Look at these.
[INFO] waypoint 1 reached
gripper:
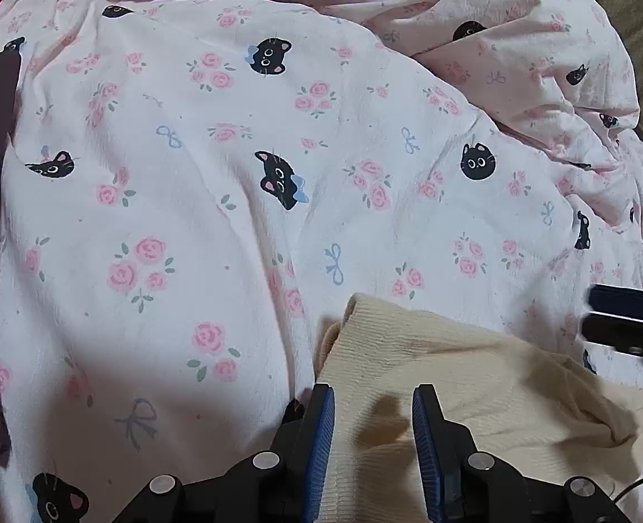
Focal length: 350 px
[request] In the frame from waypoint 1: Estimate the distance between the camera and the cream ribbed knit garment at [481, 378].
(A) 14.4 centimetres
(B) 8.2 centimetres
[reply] (A) 14.4 centimetres
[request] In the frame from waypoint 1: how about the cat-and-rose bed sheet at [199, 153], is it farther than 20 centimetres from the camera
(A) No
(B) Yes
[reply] (A) No
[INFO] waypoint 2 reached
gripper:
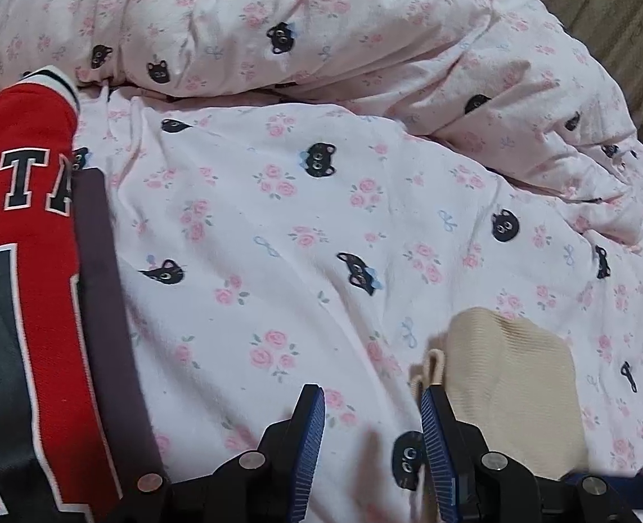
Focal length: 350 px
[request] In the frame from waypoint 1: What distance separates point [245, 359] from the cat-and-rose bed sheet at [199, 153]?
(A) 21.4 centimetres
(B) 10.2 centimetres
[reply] (B) 10.2 centimetres
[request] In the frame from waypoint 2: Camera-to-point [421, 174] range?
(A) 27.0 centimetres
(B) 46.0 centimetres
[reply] (A) 27.0 centimetres
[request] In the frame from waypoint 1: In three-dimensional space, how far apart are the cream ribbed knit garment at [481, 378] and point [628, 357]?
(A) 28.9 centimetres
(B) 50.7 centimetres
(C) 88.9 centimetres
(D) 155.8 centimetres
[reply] (A) 28.9 centimetres
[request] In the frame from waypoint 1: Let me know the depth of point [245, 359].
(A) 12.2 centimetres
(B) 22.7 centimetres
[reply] (A) 12.2 centimetres
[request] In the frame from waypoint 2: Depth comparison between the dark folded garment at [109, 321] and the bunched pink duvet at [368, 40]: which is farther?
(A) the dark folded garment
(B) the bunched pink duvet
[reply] (B) the bunched pink duvet
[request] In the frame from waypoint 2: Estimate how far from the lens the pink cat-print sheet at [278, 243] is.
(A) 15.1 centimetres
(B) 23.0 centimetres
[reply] (B) 23.0 centimetres
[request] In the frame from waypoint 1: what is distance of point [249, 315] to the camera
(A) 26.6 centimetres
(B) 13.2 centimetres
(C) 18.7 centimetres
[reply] (B) 13.2 centimetres
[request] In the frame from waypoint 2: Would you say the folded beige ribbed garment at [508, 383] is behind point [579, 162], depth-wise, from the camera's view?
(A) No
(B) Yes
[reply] (A) No
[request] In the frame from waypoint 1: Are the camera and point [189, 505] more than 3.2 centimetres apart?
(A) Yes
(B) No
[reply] (A) Yes
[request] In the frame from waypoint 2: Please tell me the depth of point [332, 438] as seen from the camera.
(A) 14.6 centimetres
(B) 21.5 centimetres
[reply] (A) 14.6 centimetres
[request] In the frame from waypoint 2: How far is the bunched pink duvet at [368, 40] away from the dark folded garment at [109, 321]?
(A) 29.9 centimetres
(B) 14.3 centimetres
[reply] (A) 29.9 centimetres
